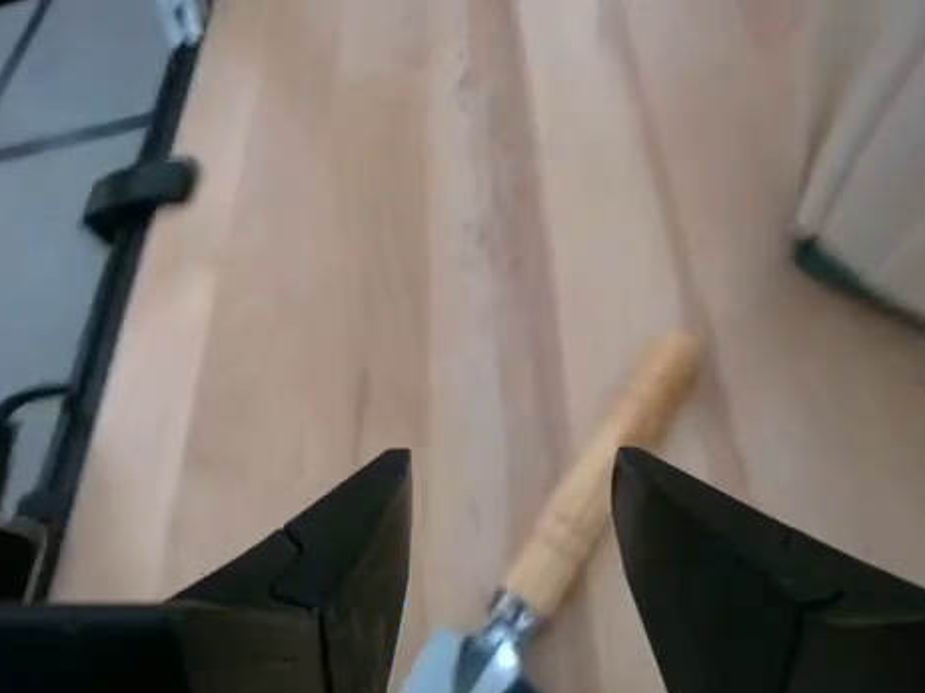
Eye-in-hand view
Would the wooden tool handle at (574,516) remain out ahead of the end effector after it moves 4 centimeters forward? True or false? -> True.
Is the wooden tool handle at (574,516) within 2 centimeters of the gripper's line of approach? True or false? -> False.
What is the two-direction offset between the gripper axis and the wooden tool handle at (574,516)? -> 2.5 centimeters to the right and 4.8 centimeters down.
